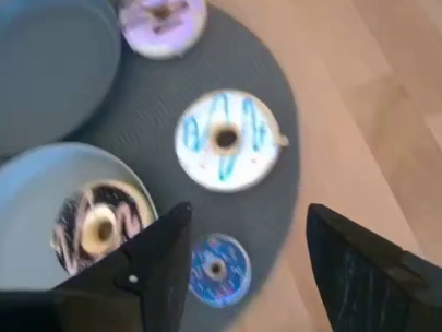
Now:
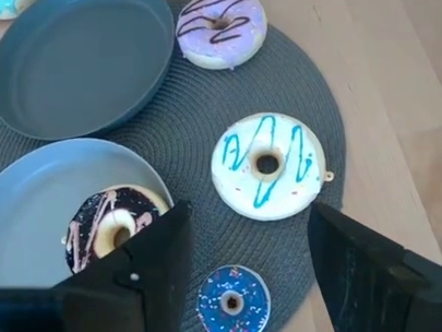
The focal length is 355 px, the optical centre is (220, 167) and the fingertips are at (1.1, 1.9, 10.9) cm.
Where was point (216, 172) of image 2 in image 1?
[181, 154]
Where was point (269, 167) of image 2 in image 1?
[228, 142]
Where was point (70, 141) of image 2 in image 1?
[39, 149]
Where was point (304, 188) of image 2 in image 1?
[262, 155]
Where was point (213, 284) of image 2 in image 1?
[196, 255]
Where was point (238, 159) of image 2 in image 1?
[199, 140]
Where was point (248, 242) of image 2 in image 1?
[221, 214]
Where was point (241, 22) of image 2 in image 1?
[182, 9]
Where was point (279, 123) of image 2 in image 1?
[231, 100]
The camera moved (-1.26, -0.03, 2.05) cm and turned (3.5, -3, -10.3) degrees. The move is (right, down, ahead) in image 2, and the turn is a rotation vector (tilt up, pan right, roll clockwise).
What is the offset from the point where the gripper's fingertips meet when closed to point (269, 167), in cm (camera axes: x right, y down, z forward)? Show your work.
In image 1: (228, 142)
Lens distortion: small
Corrected for the turn = (228, 142) rotated by (-3.5, 3, 10.3) degrees = (249, 167)
Parallax in x = 249 − 269 = -20 px
Pixels from centre = 249 − 220 = 29 px
Depth = (focal length × move right − pixels from centre × move ahead) ÷ parallax = (355 × (-1.26) − 29 × 2.05) ÷ (-20) = (-447.3 − 59.45) ÷ (-20) = -506.75 ÷ (-20) = 25.3 cm
Right of the camera = (x − centre x) × depth ÷ focal length = (269 − 220) × 25.3 ÷ 355 = 3.5 cm
Down from the camera = (y − centre y) × depth ÷ focal length = (167 − 167) × 25.3 ÷ 355 = 0.0 cm
From the fingertips = (right, down, depth) − fingertips = (3.5, 0.0, 25.3) − (1.1, 1.9, 10.9) = (2.4, -1.9, 14.4) cm
Would the fingertips close on that exact spot? no
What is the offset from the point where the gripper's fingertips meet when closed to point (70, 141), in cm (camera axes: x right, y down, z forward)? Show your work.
In image 1: (39, 149)
Lens distortion: small
Corrected for the turn = (39, 149) rotated by (-3.5, 3, 10.3) degrees = (66, 141)
Parallax in x = 66 − 70 = -4 px, too small to triangulate
Estimated depth ≈ 29.9 cm
Right of the camera = (x − centre x) × depth ÷ focal length = (70 − 220) × 29.9 ÷ 355 = -12.6 cm
Down from the camera = (y − centre y) × depth ÷ focal length = (141 − 167) × 29.9 ÷ 355 = -2.2 cm
From the fingertips = (right, down, depth) − fingertips = (-12.6, -2.2, 29.9) − (1.1, 1.9, 10.9) = (-13.7, -4.1, 19.0) cm
Would the fingertips close on that exact spot? no
